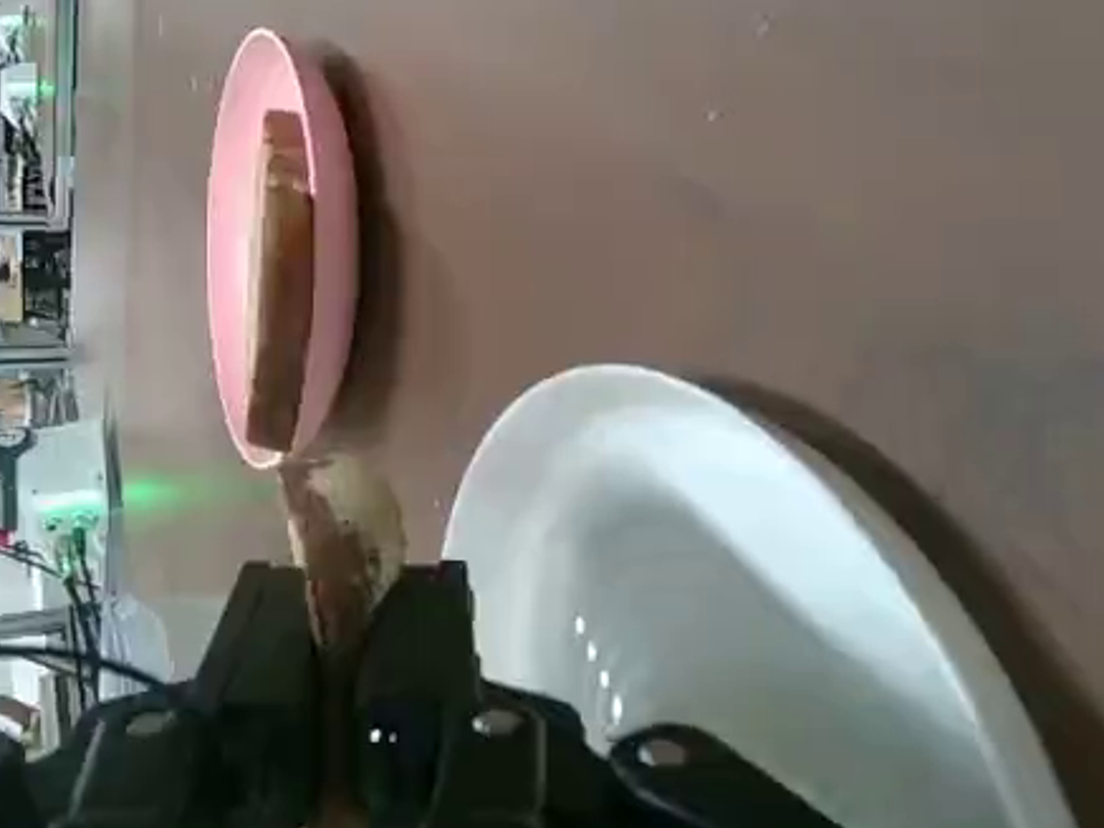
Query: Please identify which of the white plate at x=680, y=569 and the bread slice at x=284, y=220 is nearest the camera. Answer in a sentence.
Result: Measured from the camera, the closer of the white plate at x=680, y=569 and the bread slice at x=284, y=220 is the white plate.
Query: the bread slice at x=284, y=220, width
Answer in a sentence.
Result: To grasp the bread slice at x=284, y=220, the gripper must open about 0.022 meters.
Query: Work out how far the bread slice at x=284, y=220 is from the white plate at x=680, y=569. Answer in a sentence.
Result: Going straight from the bread slice at x=284, y=220 to the white plate at x=680, y=569 covers 0.190 meters.
